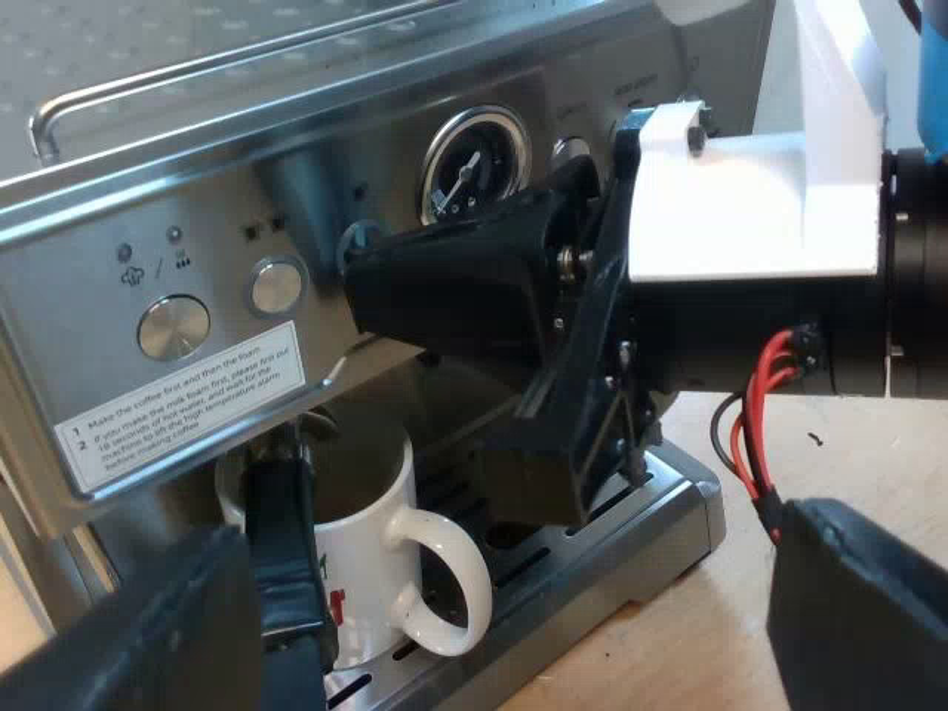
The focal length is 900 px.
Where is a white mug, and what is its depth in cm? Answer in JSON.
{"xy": [371, 525], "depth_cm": 35.4}
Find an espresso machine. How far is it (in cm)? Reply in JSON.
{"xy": [196, 200], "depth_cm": 22.0}
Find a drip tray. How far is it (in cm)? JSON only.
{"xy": [560, 578], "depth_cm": 44.3}
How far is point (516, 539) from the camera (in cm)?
46.2
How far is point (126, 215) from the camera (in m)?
0.210
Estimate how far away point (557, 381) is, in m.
0.180
